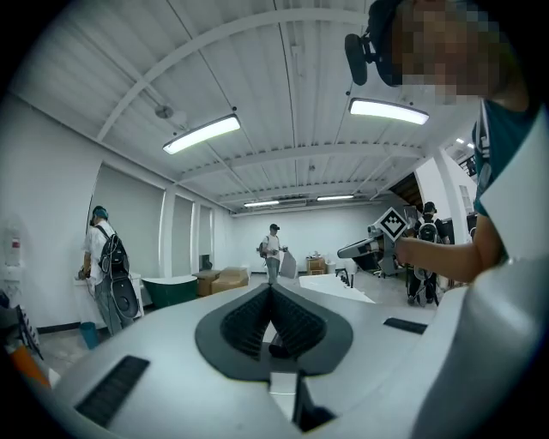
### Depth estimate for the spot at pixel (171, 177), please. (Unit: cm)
243 centimeters

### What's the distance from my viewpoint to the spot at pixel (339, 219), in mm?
4978 millimeters

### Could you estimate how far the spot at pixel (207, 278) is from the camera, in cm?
273 centimeters

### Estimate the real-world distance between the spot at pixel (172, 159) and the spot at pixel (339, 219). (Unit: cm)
569 centimeters

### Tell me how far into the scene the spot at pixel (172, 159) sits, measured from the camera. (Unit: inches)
82 inches

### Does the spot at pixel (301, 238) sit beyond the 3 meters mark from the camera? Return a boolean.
true

